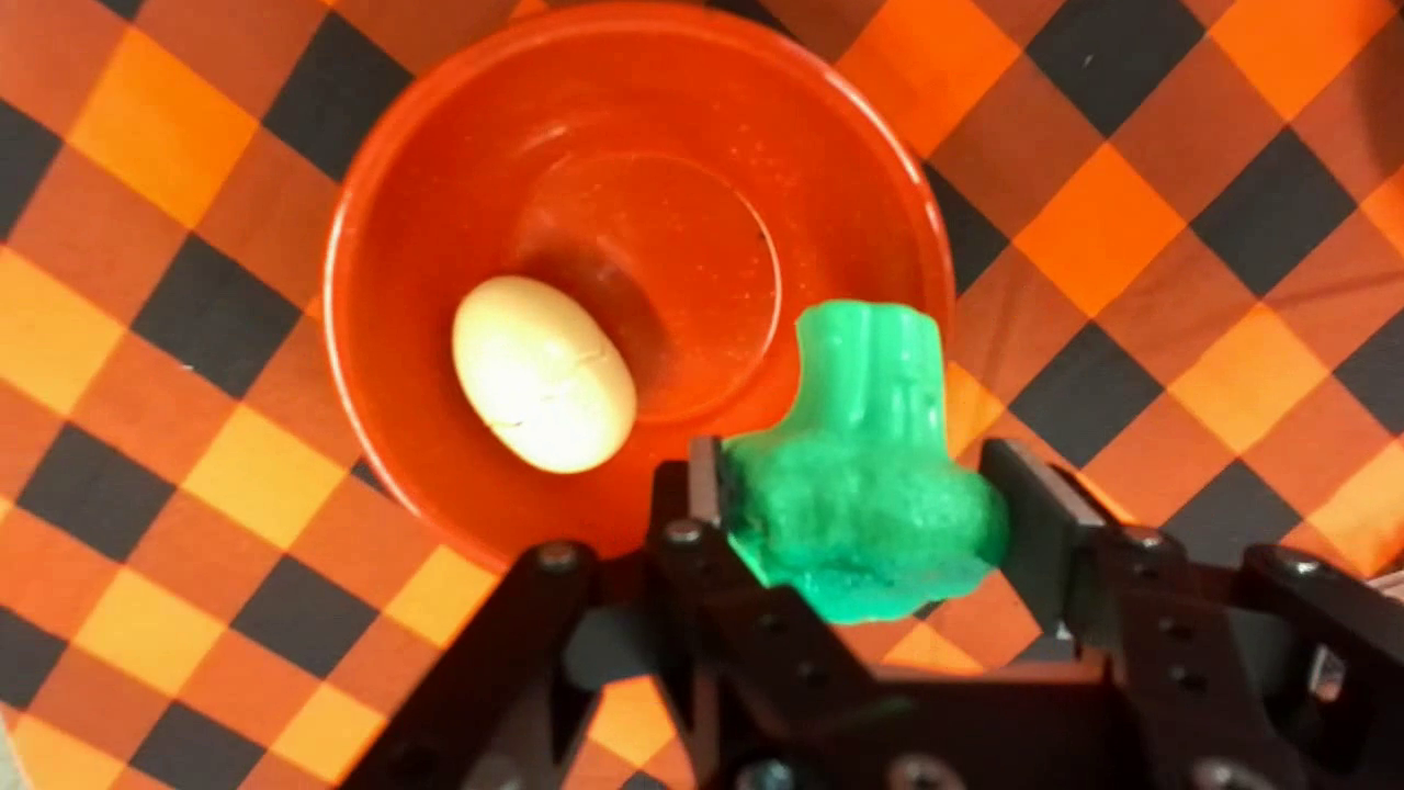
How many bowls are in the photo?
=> There is one bowl.
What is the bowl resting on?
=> The bowl is on a surface with an orange and black checked pattern.
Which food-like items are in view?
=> An egg and a green broccoli piece
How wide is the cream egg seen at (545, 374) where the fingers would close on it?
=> around 4.4 centimetres
